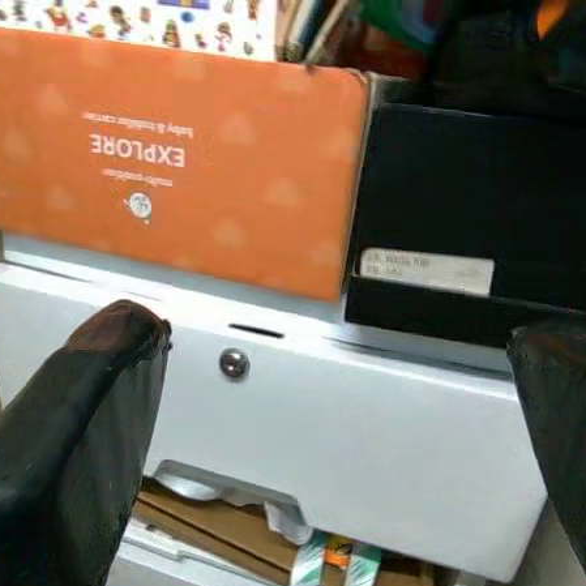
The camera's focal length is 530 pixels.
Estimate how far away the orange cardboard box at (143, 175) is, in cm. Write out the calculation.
True size ~ 13.2 cm
Opposite edges: (132, 256), (161, 50)
Apparent size = sqrt((161 - 132)**2 + (256 - 50)**2) = 208 px
Distance from the camera = focal length * true size / apparent size = 530 * 13.2 / 208 = 33.6 cm
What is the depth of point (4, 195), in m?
0.379
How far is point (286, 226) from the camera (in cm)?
32.3
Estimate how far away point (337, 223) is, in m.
0.310
